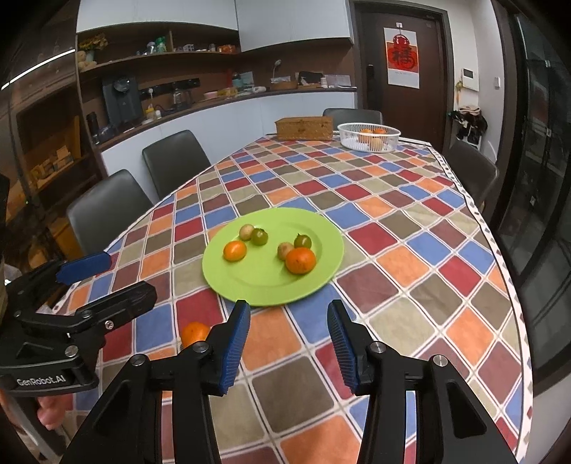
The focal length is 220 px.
- dist the spot at pixel [271, 138] to the spot at pixel [373, 163]?
A: 0.598m B: 3.768m C: 1.104m D: 2.040m
- A
- Measure the spot at pixel [272, 136] to the spot at pixel [444, 241], straight line.
A: 0.568m B: 1.005m
- B
- Compare the spot at pixel [373, 163] with the spot at pixel [294, 300]: which one is closer to the camera?
A: the spot at pixel [373, 163] B: the spot at pixel [294, 300]
- B
- i need the depth for the spot at pixel [271, 138]
A: 1.023m B: 1.985m C: 0.527m D: 3.853m
- A
